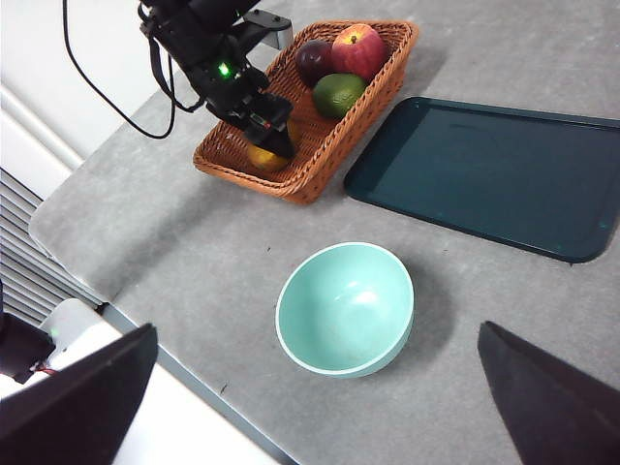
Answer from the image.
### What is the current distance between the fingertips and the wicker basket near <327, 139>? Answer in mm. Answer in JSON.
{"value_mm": 376}

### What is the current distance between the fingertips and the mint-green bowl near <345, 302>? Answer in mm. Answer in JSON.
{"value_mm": 294}

